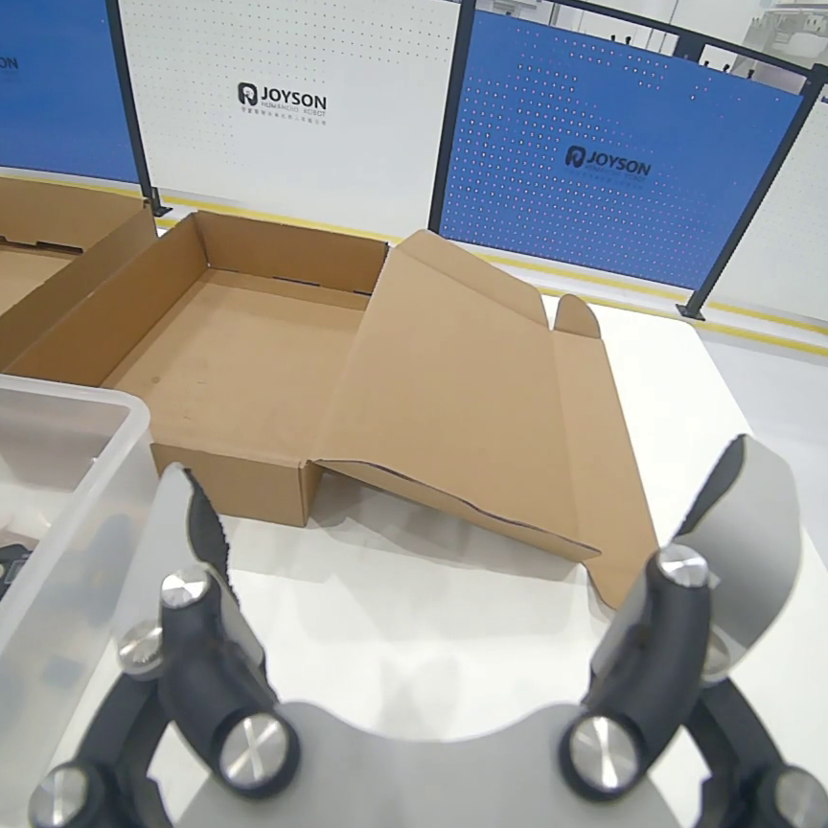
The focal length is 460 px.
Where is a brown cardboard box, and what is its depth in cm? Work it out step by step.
Position in the image: (442, 390)
Edges: (70, 311), (630, 445)
Apparent span = √((630 − 70)² + (445 − 311)²) = 576 px
True span ≈ 48.2 cm
Depth = focal length × true span ÷ apparent span = 460 × 48.2 ÷ 576 = 38.5 cm
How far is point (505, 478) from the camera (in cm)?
31.5
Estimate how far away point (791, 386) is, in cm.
205.6
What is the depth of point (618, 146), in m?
2.013
